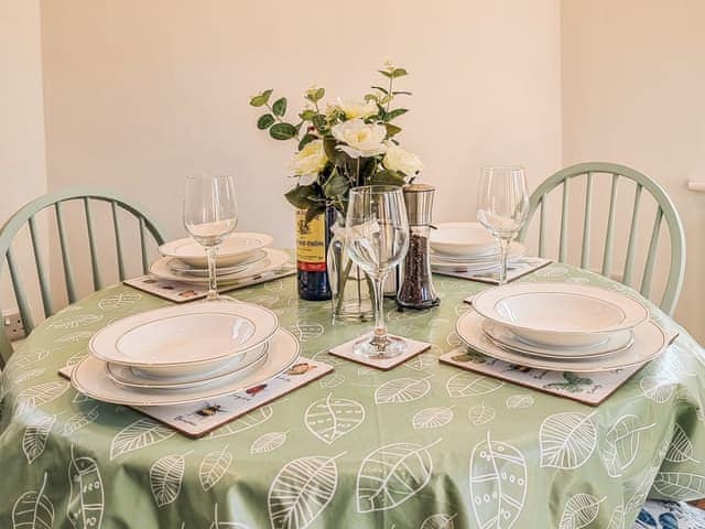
Estimate depth: the patterned placemat near x=230, y=403. Tell me briefly.
The depth is 1.14 meters.
Does the tall stemmed glass near x=378, y=254 fit in 0.03 meters of space side to side?
nope
Which would the camera see as farther away: the tall stemmed glass near x=378, y=254 or the pepper grinder near x=418, y=250? Tell me briefly.
The pepper grinder is the farther one.
Length of the pepper grinder near x=418, y=250? Tell me briefly.
around 0.18 meters
What size is the white bowl near x=559, y=312 along its longest edge? Tell me briefly.
Roughly 0.23 meters at its longest.
Okay, and how long is the tall stemmed glass near x=378, y=254? Tell me briefly.
Roughly 0.21 meters at its longest.
